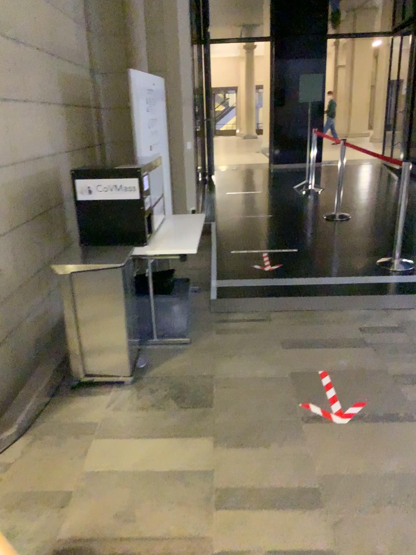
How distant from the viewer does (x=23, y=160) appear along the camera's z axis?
3.08 metres

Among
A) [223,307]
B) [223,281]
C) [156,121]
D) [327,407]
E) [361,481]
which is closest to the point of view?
[361,481]

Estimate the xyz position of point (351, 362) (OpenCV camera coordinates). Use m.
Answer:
(0.91, 0.57, 2.93)

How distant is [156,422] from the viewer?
7.90 feet

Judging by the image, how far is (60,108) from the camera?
3.87 metres

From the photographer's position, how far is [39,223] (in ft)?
11.0

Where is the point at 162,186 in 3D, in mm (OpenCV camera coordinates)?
(-459, -875, 4773)

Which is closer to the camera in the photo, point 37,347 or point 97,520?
point 97,520

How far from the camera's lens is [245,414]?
2.45 metres

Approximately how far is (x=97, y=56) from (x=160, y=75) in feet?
2.25

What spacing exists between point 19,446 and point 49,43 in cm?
298

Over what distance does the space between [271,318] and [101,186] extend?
161cm

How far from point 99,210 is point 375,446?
2.12 metres

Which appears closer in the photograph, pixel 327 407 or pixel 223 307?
pixel 327 407

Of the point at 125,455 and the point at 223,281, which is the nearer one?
the point at 125,455

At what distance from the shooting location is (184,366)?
2.96 meters

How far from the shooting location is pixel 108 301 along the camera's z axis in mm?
2639

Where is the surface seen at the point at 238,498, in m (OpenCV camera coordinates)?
(0.13, 0.94, 1.91)

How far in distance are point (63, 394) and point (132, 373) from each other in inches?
16.6

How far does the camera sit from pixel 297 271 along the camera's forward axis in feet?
14.6

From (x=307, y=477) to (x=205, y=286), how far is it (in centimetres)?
242

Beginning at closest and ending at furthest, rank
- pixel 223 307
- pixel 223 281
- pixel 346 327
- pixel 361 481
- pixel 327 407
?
pixel 361 481 → pixel 327 407 → pixel 346 327 → pixel 223 307 → pixel 223 281

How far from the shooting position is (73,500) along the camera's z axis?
192cm
